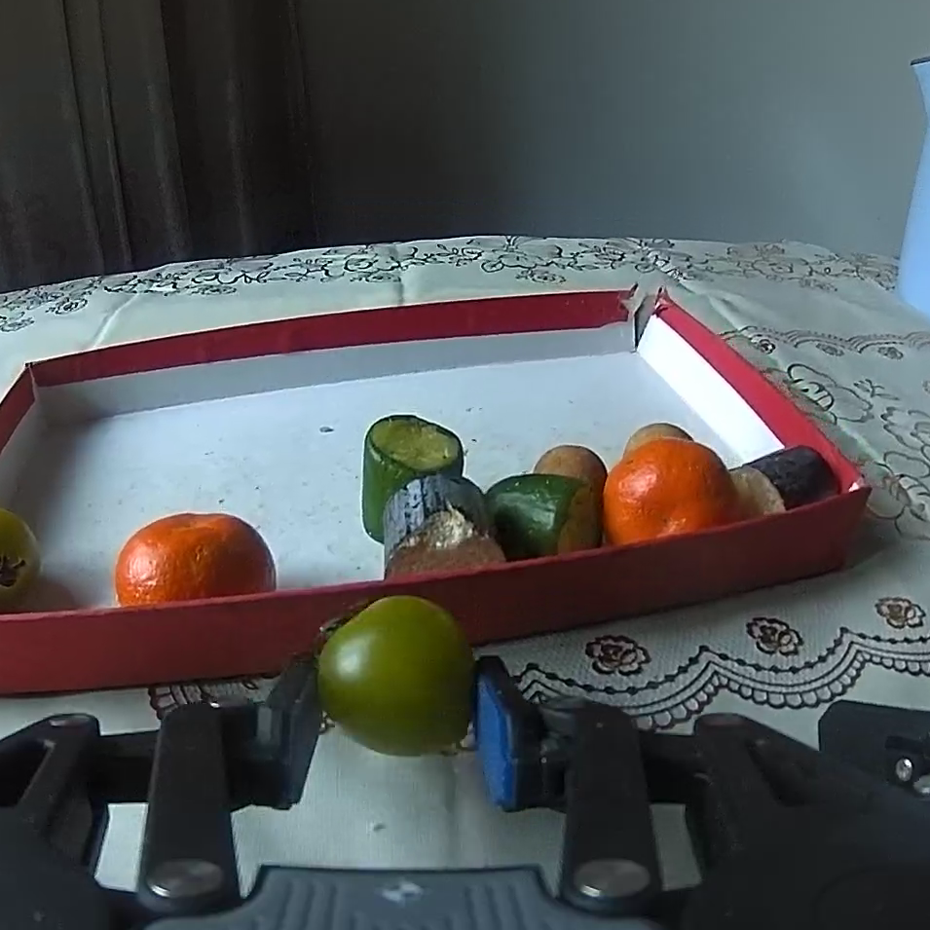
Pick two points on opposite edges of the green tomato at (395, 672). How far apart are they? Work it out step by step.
Real span ≈ 3.2 cm
Edges: (395, 596), (395, 755)
Span in pixels = 755 - 596 = 159 px
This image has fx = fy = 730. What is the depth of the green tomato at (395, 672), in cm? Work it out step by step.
Distance from the camera = focal length * real span / span in pixels = 730 * 3.2 / 159 = 14.7 cm
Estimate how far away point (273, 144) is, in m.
1.174
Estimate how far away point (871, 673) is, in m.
0.179
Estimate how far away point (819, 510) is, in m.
0.199
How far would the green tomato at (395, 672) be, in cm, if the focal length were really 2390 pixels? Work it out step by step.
Distance from the camera = focal length * real span / span in pixels = 2390 * 3.2 / 159 = 48.1 cm
